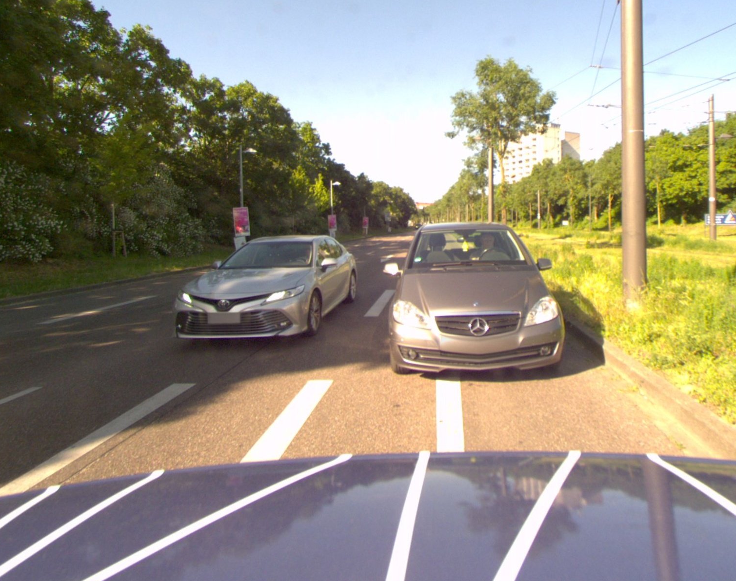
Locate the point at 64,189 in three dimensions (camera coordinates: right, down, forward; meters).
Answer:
(-12.98, -4.51, 20.86)

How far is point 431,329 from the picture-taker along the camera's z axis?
4184 millimetres

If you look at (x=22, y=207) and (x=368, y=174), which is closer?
(x=22, y=207)

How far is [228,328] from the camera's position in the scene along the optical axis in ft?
19.5

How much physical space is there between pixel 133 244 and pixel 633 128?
2120cm

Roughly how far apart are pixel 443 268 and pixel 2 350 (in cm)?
682

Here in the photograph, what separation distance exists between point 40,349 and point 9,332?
222 centimetres

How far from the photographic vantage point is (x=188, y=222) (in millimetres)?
26291

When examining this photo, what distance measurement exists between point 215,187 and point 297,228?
33.1 ft

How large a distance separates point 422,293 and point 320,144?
2150 inches

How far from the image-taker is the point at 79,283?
15.0m

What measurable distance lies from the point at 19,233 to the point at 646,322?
18.3 m

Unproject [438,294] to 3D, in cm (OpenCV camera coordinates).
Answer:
(75, 3, 453)

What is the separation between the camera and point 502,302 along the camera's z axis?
4.31 m

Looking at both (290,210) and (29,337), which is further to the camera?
(290,210)

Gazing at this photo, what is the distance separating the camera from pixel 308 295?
655cm

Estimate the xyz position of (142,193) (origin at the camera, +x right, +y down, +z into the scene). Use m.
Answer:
(-9.48, -4.28, 20.15)

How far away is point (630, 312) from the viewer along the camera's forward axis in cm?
586

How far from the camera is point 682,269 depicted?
10003 mm

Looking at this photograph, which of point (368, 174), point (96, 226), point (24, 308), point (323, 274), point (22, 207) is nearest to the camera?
point (323, 274)

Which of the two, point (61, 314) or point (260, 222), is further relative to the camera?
point (260, 222)

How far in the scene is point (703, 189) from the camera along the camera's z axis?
134ft

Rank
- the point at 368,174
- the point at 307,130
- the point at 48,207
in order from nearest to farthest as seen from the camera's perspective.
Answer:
the point at 48,207 → the point at 307,130 → the point at 368,174
